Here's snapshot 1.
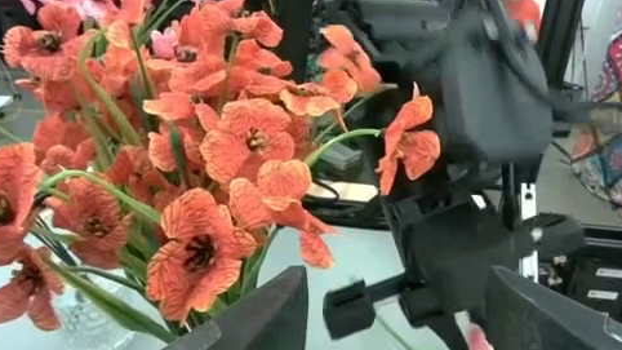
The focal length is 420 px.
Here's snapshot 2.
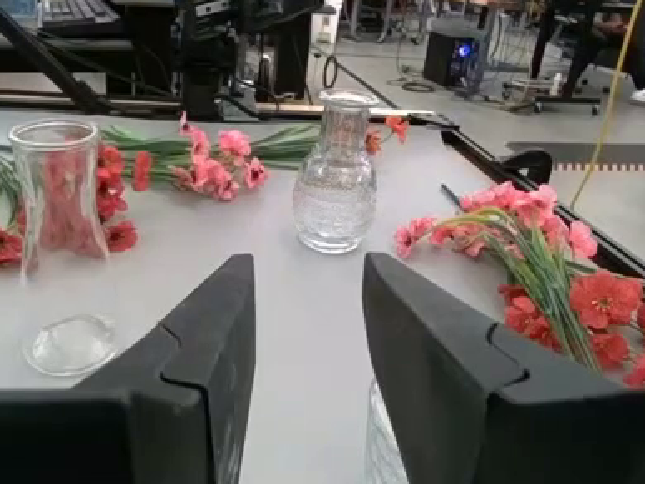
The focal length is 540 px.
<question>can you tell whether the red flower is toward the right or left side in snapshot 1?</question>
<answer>left</answer>
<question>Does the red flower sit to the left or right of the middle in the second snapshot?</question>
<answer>right</answer>
